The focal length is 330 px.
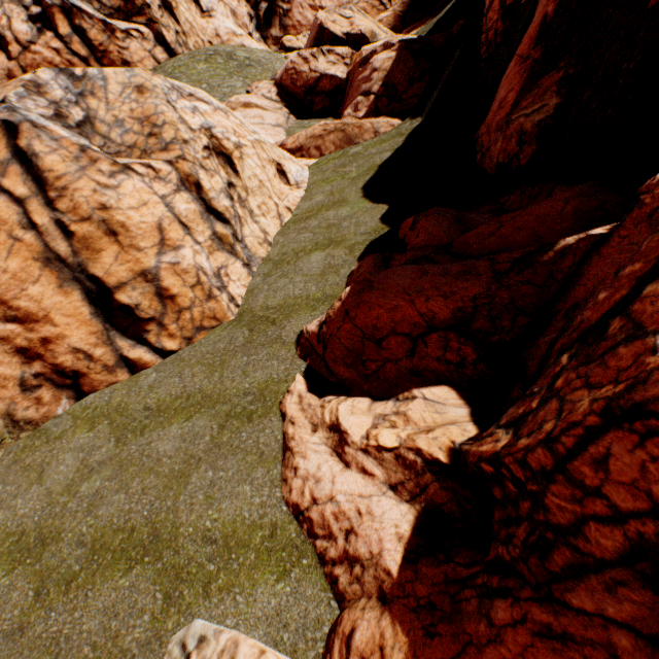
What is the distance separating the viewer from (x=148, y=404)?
8.84 metres

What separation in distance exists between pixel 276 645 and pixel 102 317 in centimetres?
893

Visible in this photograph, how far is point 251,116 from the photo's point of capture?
25484 mm

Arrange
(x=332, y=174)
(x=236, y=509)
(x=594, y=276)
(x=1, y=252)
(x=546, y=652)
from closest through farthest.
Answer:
(x=546, y=652), (x=594, y=276), (x=236, y=509), (x=1, y=252), (x=332, y=174)

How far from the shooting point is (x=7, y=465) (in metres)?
8.62

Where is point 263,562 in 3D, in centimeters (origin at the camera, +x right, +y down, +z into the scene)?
(-108, 378, 534)

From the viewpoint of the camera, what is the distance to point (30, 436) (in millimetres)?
9141

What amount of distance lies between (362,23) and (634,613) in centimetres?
3780

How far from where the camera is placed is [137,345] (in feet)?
32.1

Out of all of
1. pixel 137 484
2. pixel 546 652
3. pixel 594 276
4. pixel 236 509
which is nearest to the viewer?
pixel 546 652

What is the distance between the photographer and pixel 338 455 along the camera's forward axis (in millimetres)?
5863

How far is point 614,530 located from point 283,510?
4727 millimetres

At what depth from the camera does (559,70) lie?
319 inches

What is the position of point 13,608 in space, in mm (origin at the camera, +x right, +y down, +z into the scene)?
(-5874, 5184, 6133)

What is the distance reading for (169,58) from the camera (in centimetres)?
4247

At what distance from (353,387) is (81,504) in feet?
21.5

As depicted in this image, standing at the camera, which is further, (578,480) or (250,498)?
(250,498)

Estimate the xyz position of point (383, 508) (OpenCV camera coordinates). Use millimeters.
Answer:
(827, 2732, 5039)

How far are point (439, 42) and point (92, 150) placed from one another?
2259 centimetres

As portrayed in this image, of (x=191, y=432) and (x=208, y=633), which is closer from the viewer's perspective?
(x=208, y=633)

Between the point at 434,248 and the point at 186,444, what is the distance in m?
7.58

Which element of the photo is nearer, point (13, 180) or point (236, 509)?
point (236, 509)

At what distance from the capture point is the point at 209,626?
4859mm
